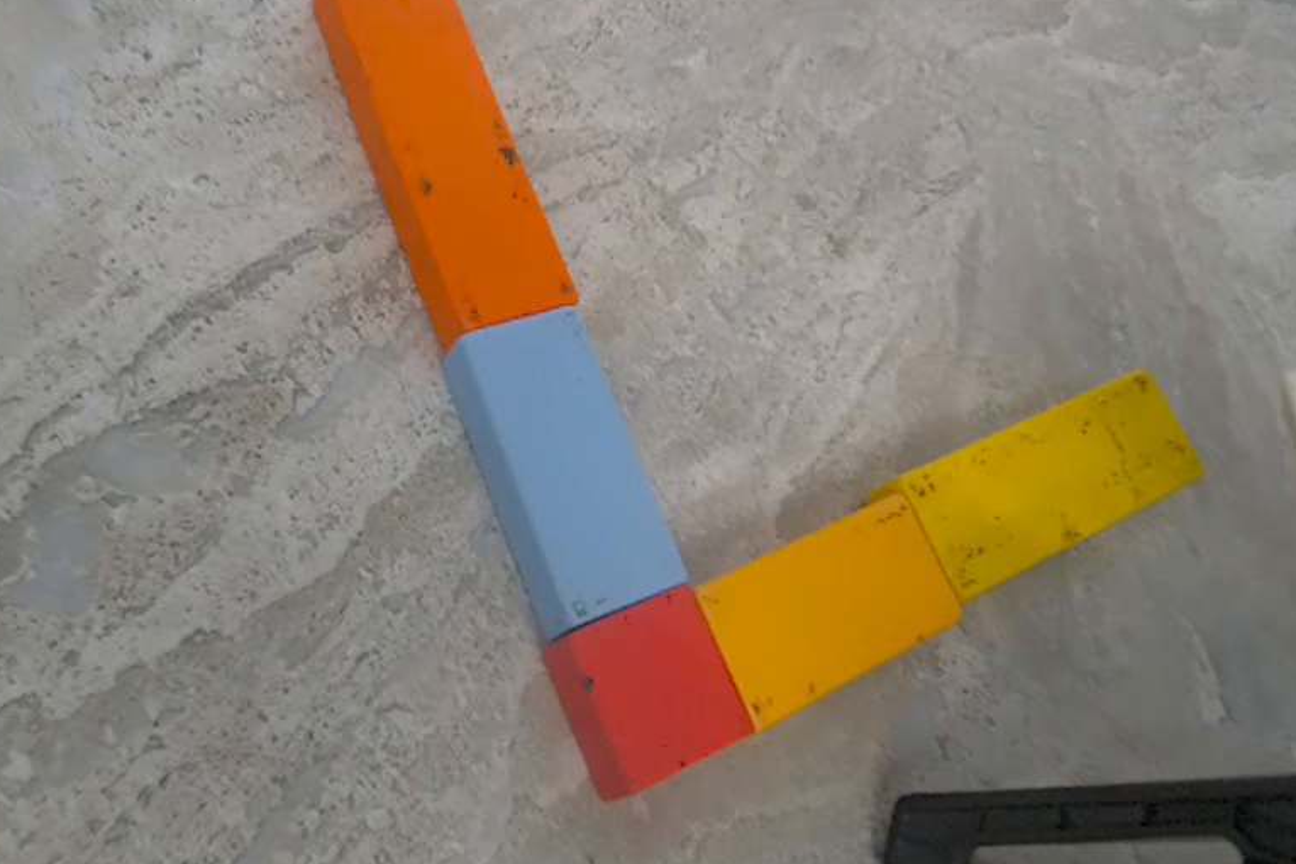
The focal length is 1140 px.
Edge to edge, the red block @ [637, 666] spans 3.2 cm.
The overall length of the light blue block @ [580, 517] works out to 5.9 cm.
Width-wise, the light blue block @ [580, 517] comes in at 3.1 cm.
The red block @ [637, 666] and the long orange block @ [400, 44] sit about 13.6 cm from each other.
